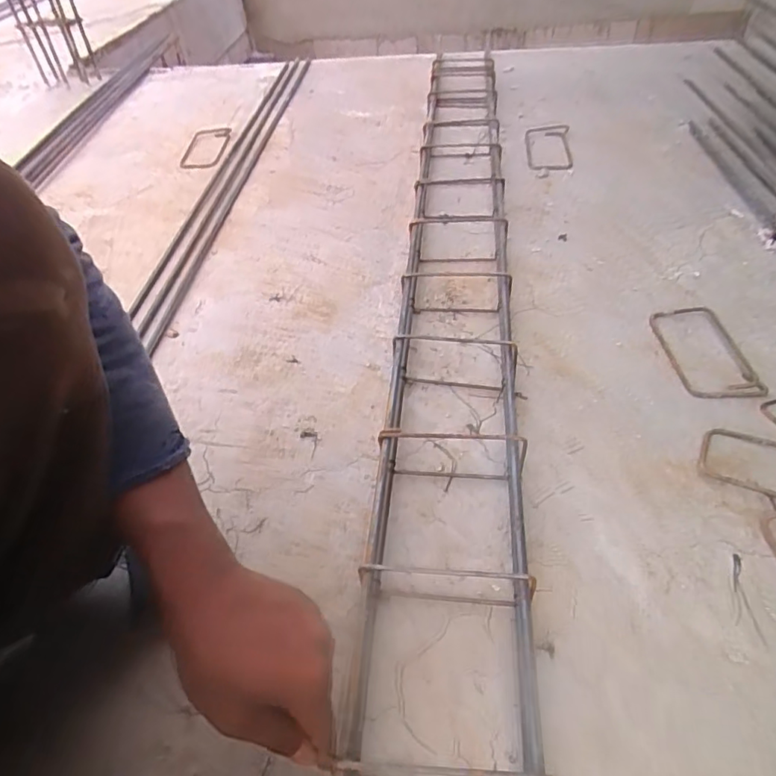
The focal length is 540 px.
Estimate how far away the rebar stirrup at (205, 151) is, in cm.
121.0
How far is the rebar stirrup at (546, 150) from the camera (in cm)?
110.4
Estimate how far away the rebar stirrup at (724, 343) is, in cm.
68.3
